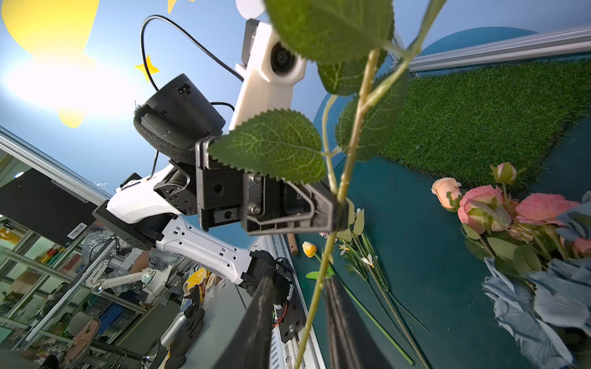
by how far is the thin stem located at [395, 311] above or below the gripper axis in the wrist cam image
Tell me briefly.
Around 26.4 cm down, I think.
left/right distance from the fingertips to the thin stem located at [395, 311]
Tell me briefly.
Just about 16.7 cm to the right.
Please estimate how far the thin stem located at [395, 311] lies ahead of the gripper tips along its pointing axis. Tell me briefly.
Roughly 15.5 cm.
